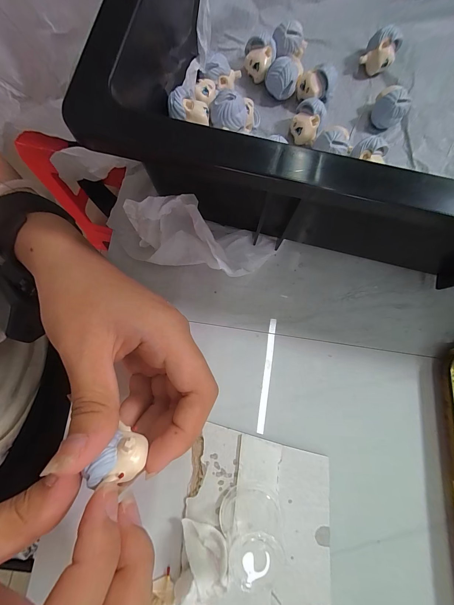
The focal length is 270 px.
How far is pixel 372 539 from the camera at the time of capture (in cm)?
16.7

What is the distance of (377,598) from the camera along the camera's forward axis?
16.2 centimetres

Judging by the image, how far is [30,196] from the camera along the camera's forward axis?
0.18 metres

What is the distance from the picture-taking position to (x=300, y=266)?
0.20 m

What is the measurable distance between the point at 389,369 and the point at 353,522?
0.324ft

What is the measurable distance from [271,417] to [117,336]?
0.370ft

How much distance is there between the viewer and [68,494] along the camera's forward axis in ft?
0.37

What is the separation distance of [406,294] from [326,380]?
0.285 feet

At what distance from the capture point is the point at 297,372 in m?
0.18

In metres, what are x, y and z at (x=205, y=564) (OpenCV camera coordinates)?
(-0.012, 0.150, 0.153)

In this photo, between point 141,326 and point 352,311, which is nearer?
point 141,326

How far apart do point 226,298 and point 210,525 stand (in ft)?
0.47

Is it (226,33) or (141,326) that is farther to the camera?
(226,33)

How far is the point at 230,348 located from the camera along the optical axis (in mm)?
187

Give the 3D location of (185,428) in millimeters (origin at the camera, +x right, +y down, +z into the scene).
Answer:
(-19, 58, 122)

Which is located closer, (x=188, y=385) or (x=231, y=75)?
(x=188, y=385)

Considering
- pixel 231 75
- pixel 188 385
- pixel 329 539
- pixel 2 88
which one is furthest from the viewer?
pixel 2 88

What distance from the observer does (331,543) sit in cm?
16.6

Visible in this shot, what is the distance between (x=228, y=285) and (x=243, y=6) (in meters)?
0.22

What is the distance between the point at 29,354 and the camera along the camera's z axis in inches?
11.30

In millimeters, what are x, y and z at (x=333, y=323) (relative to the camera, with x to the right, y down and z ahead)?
(76, 15, 190)

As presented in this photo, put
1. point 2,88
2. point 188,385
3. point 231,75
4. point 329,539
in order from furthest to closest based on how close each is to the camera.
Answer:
point 2,88 → point 231,75 → point 329,539 → point 188,385

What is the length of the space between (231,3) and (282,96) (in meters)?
0.08
